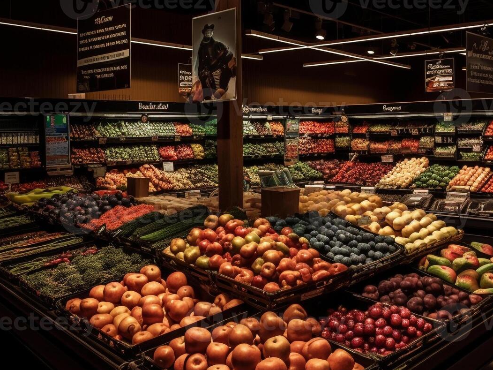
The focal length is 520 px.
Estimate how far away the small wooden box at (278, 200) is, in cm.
413.3
